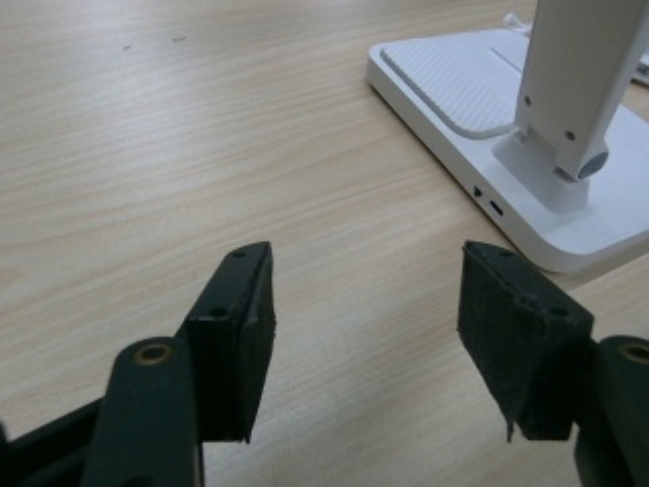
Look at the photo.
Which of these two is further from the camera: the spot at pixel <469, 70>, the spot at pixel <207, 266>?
the spot at pixel <469, 70>
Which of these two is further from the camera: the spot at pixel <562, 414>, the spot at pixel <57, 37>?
the spot at pixel <57, 37>
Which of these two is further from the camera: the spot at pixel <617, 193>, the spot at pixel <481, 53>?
the spot at pixel <481, 53>
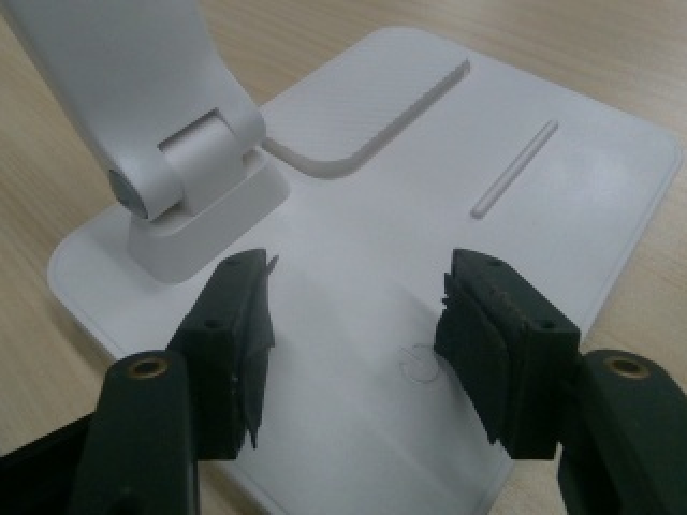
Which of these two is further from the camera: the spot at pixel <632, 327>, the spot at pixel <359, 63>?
the spot at pixel <359, 63>
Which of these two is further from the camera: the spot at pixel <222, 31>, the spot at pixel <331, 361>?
the spot at pixel <222, 31>
